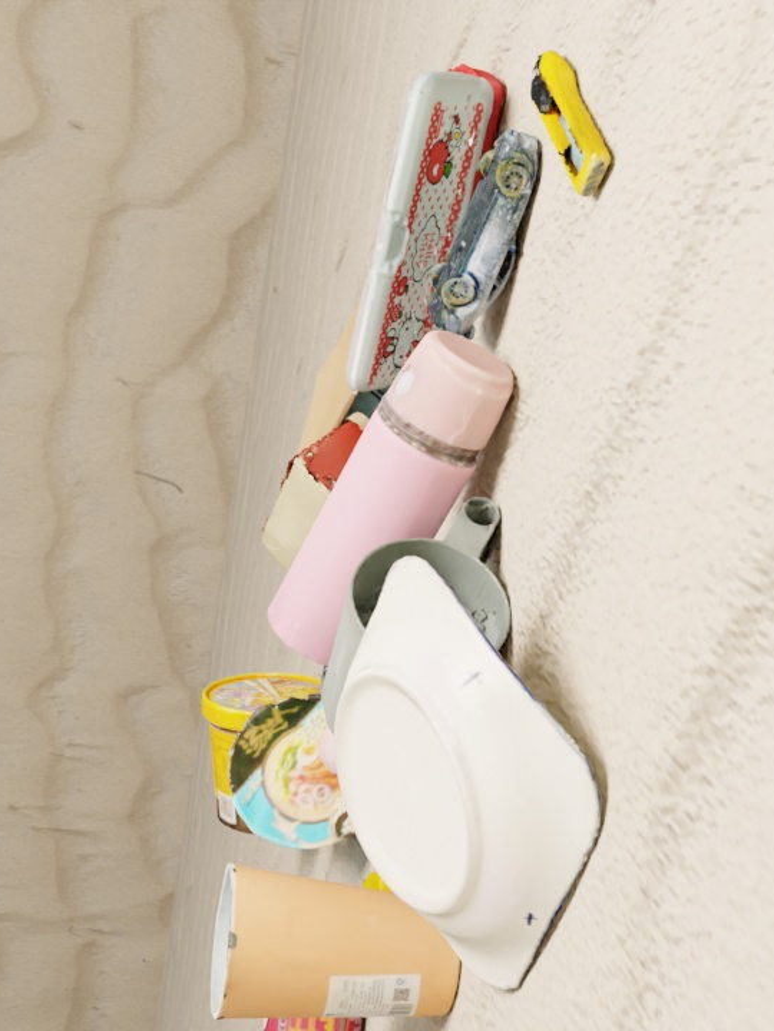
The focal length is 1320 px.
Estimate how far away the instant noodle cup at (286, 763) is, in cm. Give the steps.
Edges: (290, 697), (290, 848)
Real size ≈ 11.2 cm
Size in the image = 848 − 697 = 151 px
Depth = focal length × real size ÷ size in the image = 1320 × 11.2 ÷ 151 = 97.9 cm
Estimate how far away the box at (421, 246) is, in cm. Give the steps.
Edges: (463, 70), (382, 390)
Real size ≈ 21.4 cm
Size in the image = √((463 − 382)² + (390 − 70)²) = 330 px
Depth = focal length × real size ÷ size in the image = 1320 × 21.4 ÷ 330 = 85.6 cm
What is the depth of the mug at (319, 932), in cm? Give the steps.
Edges: (210, 961), (459, 959)
Real size ≈ 13.1 cm
Size in the image = √((459 − 210)² + (961 − 959)²) = 249 px
Depth = focal length × real size ÷ size in the image = 1320 × 13.1 ÷ 249 = 69.4 cm
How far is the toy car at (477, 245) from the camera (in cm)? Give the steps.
Edges: (530, 135), (449, 331)
Real size ≈ 12.2 cm
Size in the image = √((530 − 449)² + (331 − 135)²) = 212 px
Depth = focal length × real size ÷ size in the image = 1320 × 12.2 ÷ 212 = 76.0 cm
